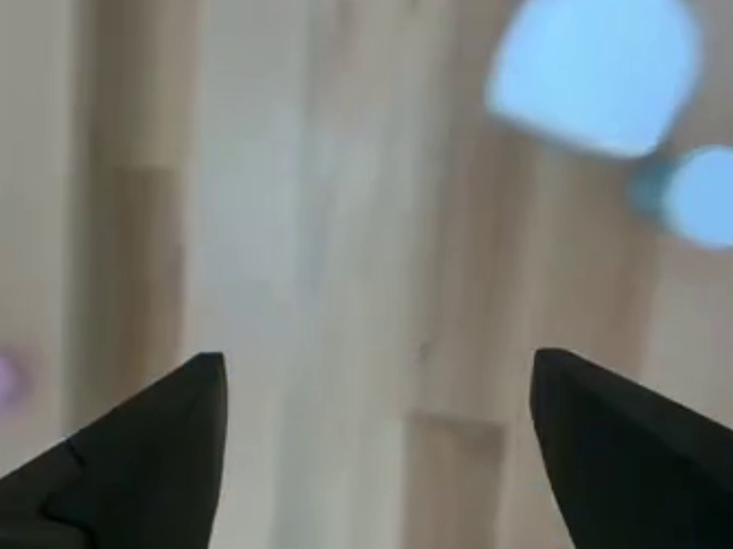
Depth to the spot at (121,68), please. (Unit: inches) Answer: It's about 10.6 inches away.
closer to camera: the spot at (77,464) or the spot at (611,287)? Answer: The spot at (77,464).
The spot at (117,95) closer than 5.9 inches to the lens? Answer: No
